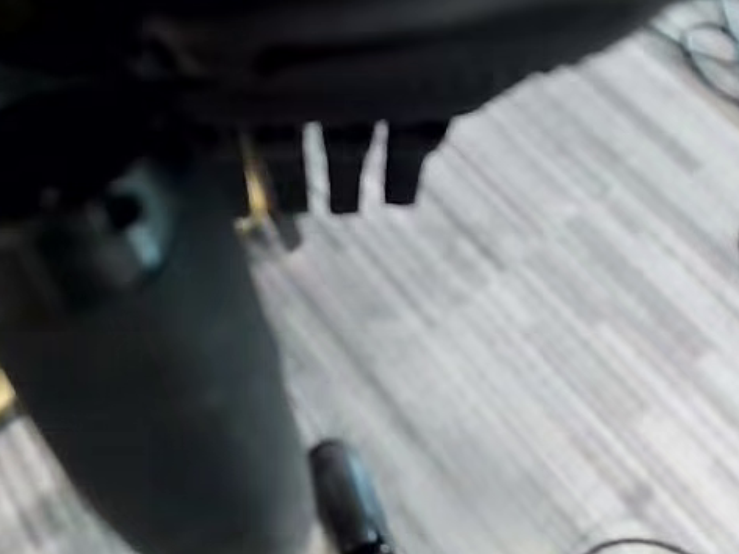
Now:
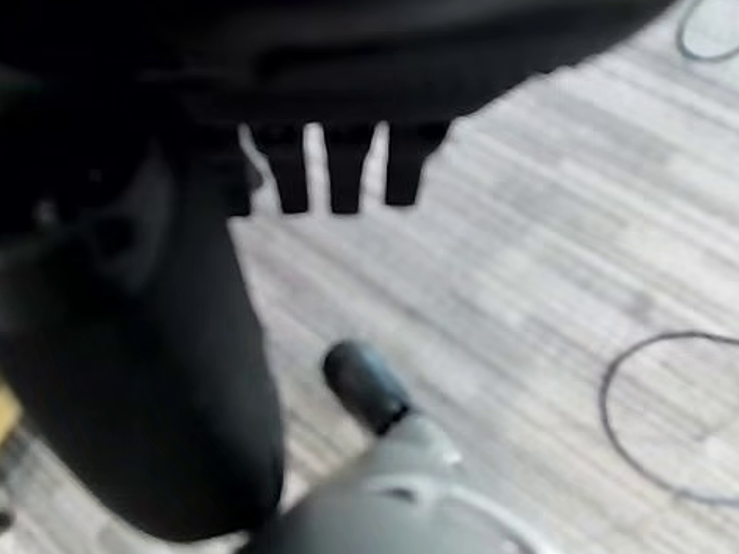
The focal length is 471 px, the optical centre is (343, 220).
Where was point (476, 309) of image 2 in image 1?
[477, 449]
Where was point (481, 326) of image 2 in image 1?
[477, 469]
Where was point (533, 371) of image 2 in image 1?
[517, 533]
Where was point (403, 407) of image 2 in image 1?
[378, 538]
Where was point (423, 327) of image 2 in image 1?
[419, 452]
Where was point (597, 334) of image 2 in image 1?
[589, 513]
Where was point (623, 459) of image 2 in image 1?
out of view
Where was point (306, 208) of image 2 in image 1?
on the gripper
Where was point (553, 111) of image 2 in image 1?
[603, 268]
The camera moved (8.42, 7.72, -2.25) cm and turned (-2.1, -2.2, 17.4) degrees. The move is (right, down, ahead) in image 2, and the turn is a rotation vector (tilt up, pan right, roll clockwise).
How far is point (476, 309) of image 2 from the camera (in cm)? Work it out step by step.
In image 1: (477, 449)
Lens distortion: small
With the camera's turn undone = (477, 449) rotated by (2.1, 2.2, -17.4) degrees = (554, 379)
Parallax in x = 554 - 476 = 78 px
Pixels from centre = 554 - 343 = 211 px
Depth = (focal length × move right - pixels from centre × move ahead) / parallax = (471 × 8.42 - 211 × (-2.25)) / 78 = (3965.82 - (-474.75)) / 78 = 4440.57 / 78 = 56.9 cm
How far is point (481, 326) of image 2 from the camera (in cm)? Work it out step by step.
In image 1: (477, 469)
Lens distortion: small
With the camera's turn undone = (477, 469) rotated by (2.1, 2.2, -17.4) degrees = (560, 397)
Parallax in x = 560 - 481 = 79 px
Pixels from centre = 560 - 343 = 217 px
Depth = (focal length × move right - pixels from centre × move ahead) / parallax = (471 × 8.42 - 217 × (-2.25)) / 79 = (3965.82 - (-488.25)) / 79 = 4454.07 / 79 = 56.4 cm
